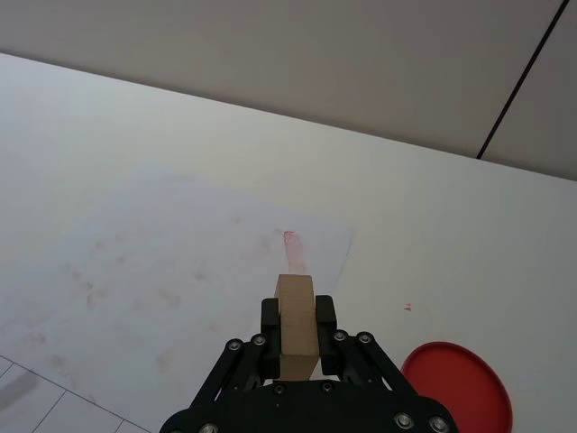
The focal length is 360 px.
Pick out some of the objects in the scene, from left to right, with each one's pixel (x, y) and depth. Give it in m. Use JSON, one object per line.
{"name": "white paper sheet", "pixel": [133, 308], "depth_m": 0.243}
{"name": "red round plate", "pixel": [449, 373], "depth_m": 0.222}

